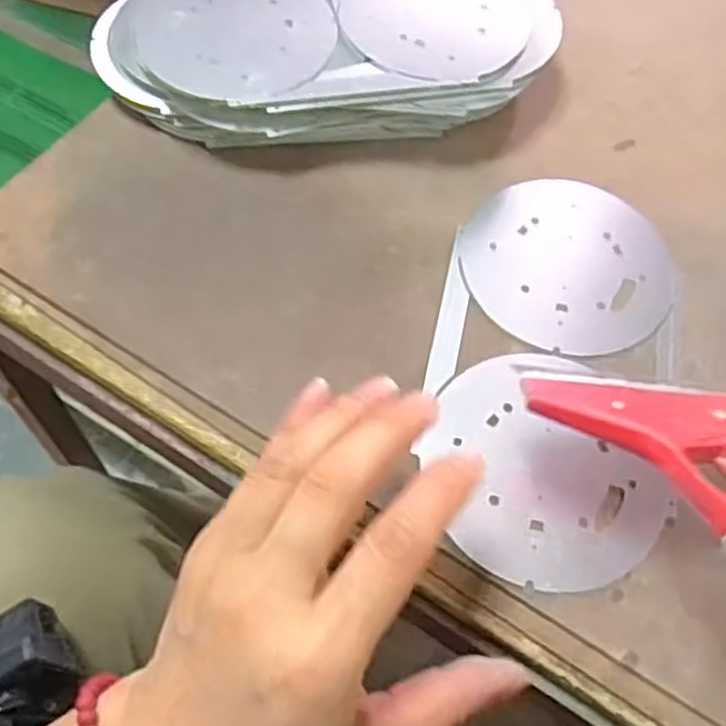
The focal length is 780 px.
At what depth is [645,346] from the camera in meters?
0.337

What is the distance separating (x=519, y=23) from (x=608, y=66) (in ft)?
0.238

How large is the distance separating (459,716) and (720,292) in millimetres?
218

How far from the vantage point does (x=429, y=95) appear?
1.184 ft

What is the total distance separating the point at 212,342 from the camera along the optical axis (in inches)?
12.80

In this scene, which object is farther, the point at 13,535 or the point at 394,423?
the point at 13,535

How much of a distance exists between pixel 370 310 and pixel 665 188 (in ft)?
0.536

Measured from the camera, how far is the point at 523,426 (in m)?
0.315

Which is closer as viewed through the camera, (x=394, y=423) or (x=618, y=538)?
(x=394, y=423)

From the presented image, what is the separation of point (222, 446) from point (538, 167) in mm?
206

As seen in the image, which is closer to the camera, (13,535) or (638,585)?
(638,585)

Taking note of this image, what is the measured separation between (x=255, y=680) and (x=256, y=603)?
0.020 m

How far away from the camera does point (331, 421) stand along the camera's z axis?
251 millimetres

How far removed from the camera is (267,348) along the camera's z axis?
1.066ft

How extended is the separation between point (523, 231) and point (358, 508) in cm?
18.1

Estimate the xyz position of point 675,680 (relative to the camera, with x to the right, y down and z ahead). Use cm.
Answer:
(10.8, 11.0, 27.6)

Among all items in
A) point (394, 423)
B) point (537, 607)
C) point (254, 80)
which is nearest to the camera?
point (394, 423)

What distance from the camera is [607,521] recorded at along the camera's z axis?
11.78 inches

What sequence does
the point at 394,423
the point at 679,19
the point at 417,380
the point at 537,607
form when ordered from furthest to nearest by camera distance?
the point at 679,19, the point at 417,380, the point at 537,607, the point at 394,423

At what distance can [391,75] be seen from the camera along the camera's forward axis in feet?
1.186

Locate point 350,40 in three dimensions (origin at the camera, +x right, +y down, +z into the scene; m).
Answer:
(-0.006, -0.156, 0.368)

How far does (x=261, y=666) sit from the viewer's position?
0.222 metres

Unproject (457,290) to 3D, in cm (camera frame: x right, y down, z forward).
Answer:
(4.2, -3.2, 34.3)
